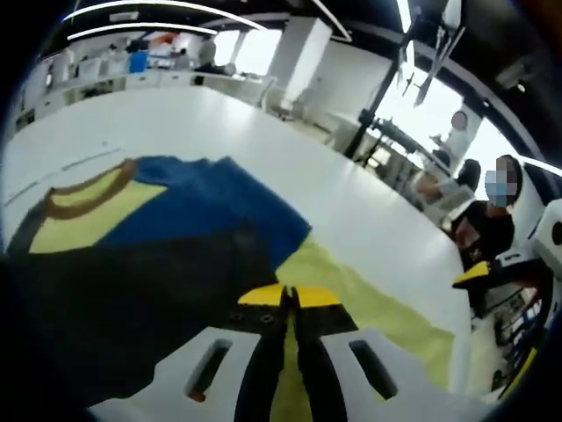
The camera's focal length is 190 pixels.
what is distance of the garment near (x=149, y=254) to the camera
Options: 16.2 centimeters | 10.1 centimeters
10.1 centimeters

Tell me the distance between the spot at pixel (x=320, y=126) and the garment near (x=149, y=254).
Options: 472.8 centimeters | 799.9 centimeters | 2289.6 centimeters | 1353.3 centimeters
472.8 centimeters

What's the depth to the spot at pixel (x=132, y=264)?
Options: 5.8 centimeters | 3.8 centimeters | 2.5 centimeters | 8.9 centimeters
8.9 centimeters

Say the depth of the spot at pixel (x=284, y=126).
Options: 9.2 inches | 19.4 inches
19.4 inches

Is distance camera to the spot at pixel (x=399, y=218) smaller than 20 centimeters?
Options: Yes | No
No

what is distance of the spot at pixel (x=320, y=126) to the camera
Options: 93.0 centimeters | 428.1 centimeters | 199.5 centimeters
428.1 centimeters

